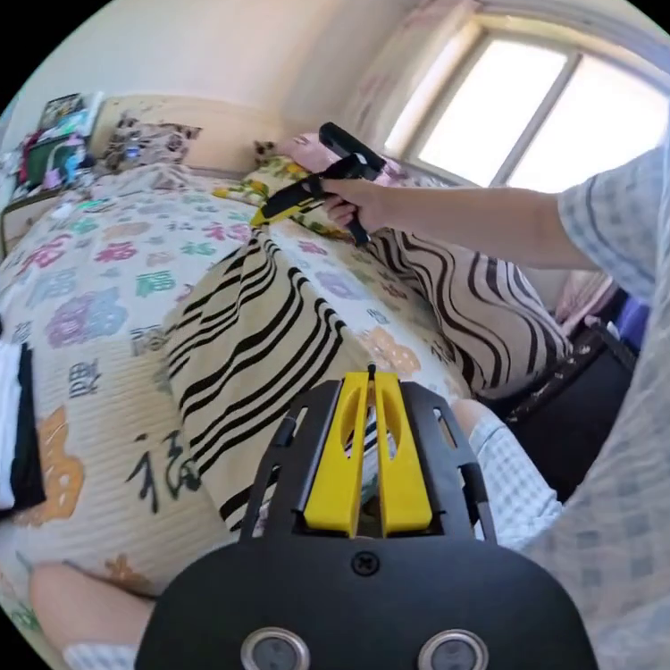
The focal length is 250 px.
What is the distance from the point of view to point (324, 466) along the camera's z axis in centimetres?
7.2

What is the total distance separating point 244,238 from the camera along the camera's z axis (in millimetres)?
805

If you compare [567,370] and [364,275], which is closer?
[567,370]

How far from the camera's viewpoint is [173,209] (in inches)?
34.41

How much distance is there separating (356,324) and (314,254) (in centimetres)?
41.4

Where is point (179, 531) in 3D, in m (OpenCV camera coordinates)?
(-0.184, 0.204, 0.195)

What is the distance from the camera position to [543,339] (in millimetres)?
520

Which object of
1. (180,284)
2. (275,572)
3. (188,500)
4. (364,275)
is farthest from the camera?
(364,275)

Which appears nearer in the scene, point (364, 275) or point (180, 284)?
point (180, 284)

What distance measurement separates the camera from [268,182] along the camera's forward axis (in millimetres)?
1285

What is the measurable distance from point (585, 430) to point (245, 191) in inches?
65.18

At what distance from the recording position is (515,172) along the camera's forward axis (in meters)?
1.030

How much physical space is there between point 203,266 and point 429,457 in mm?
675

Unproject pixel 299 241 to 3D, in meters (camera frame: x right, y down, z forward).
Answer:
(-0.145, -0.369, 0.969)

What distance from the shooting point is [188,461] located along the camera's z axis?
0.262 m

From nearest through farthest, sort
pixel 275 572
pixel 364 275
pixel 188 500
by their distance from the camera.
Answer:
pixel 275 572 → pixel 188 500 → pixel 364 275

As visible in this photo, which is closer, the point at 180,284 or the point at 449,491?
the point at 449,491

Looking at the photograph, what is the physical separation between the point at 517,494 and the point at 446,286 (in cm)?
60.3

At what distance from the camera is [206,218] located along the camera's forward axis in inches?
34.57

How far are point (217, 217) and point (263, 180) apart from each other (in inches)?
22.57

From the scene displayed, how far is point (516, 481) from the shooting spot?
9.87 inches

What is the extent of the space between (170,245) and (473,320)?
35.08 inches

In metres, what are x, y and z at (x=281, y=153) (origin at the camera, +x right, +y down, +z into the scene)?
(-0.390, -1.213, 1.446)
